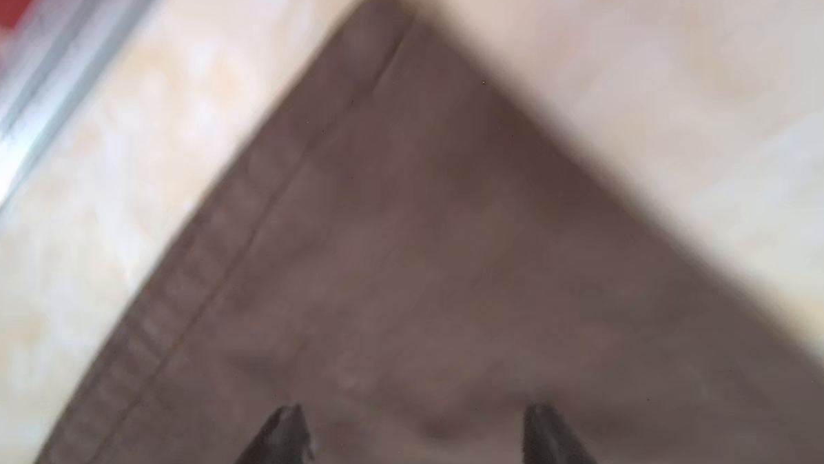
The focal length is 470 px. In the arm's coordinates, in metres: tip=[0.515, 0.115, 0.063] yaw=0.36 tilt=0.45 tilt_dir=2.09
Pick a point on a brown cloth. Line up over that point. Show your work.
Brown cloth: pixel (406, 272)
Where the gripper would land: (423, 341)
Error right in the picture ≈ -0.005 m
Error up in the picture ≈ 0.020 m
Picture right, in the arm's axes = (cos(yaw), sin(yaw)) = (cos(0.36), sin(0.36)) = (0.936, 0.352)
Picture up, in the arm's axes = (-sin(yaw), cos(yaw)) = (-0.352, 0.936)
Move = error right × picture right + error up × picture up = -0.005 × (0.936, 0.352) + 0.020 × (-0.352, 0.936) = (-0.012, 0.017) m
Goal = tip + move = (0.515, 0.115) + (-0.012, 0.017) = (0.503, 0.132) m
Length of the move = √((-0.012)² + 0.017²) = 0.021 m
Lined up to begin with (within 0.02 m)? 0.021 ≥ 0.02, so no
